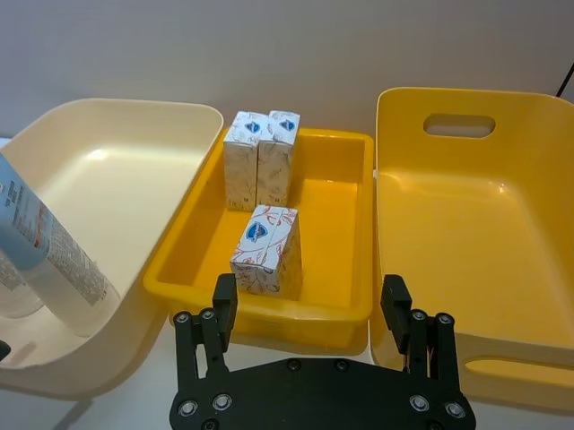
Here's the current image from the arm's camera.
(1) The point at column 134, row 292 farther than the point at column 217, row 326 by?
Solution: 0.125 meters.
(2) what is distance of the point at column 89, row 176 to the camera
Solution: 0.485 meters.
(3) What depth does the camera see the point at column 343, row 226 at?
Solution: 0.406 meters.
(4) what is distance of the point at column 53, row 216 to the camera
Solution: 0.275 meters.
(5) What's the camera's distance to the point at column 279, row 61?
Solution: 0.403 meters.
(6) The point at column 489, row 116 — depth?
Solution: 0.402 meters.
